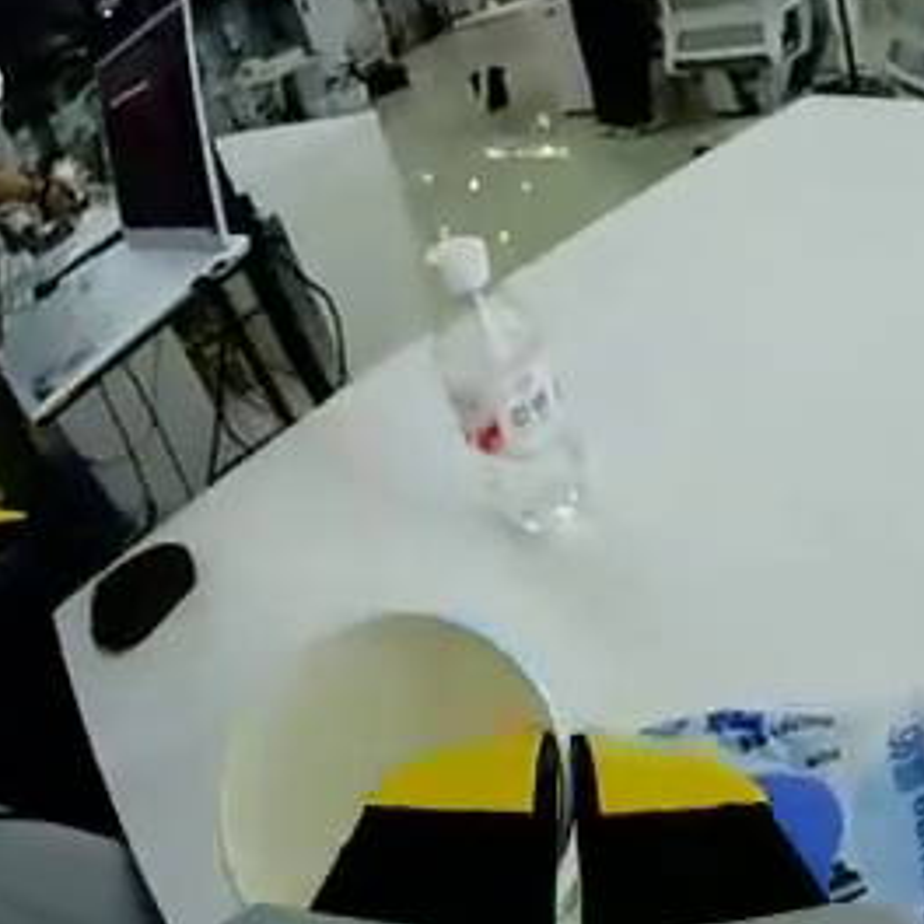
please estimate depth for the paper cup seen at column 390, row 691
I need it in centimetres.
Looks like 14.0 centimetres.
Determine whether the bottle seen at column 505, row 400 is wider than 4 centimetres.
yes
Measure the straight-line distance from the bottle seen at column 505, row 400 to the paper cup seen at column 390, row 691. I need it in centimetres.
~26.0 centimetres
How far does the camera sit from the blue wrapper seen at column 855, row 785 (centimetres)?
Estimated at 26.0 centimetres.
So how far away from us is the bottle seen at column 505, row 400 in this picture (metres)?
0.392 metres.
